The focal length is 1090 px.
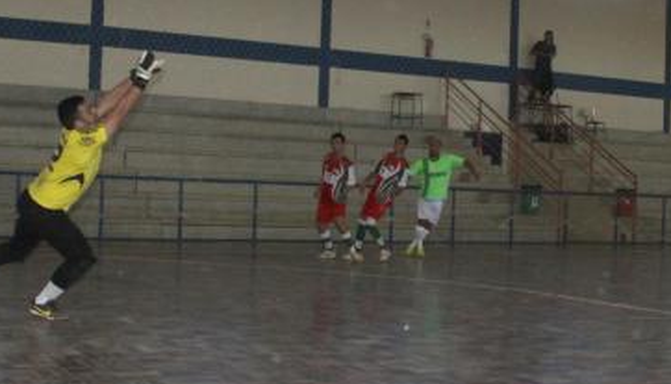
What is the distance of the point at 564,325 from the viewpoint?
362 inches

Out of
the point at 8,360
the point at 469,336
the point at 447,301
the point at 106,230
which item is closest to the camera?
the point at 8,360

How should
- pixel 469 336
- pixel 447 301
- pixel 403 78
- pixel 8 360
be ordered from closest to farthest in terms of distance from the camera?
pixel 8 360
pixel 469 336
pixel 447 301
pixel 403 78

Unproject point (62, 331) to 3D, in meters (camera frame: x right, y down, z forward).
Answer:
(-2.01, 1.03, 8.09)

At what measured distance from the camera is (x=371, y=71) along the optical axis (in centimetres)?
2776

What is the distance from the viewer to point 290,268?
15.3 meters

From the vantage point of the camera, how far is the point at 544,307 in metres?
10.7

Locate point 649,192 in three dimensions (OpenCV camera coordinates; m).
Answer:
(8.63, 0.00, 29.42)

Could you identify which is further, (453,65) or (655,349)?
(453,65)

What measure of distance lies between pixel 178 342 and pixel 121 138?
16661 mm

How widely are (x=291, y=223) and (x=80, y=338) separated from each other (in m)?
15.9

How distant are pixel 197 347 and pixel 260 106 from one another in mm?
19034

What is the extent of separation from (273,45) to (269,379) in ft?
68.5

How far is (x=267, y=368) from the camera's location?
670 cm

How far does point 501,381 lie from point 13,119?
18.9 metres

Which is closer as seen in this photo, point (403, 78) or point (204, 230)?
point (204, 230)

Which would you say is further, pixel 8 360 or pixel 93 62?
pixel 93 62

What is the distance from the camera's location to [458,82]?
1131 inches

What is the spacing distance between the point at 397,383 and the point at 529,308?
446 cm

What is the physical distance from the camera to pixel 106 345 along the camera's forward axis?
24.4ft

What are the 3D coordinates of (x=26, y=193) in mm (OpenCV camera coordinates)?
(-2488, 17, 8908)

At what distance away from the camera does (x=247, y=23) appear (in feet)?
86.6

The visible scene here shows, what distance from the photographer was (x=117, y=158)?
23.7 meters
